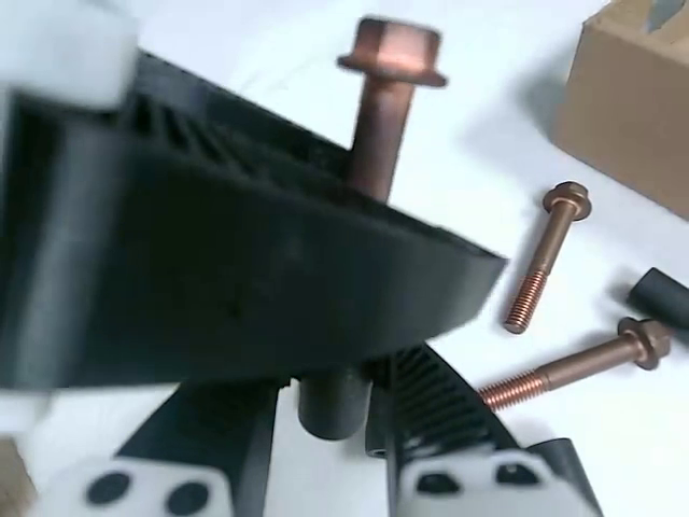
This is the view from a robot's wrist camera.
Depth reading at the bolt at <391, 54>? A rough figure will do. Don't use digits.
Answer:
Eight centimetres
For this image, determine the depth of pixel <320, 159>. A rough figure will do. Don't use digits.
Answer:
Ten centimetres
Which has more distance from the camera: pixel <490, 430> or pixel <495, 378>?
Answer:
Pixel <495, 378>
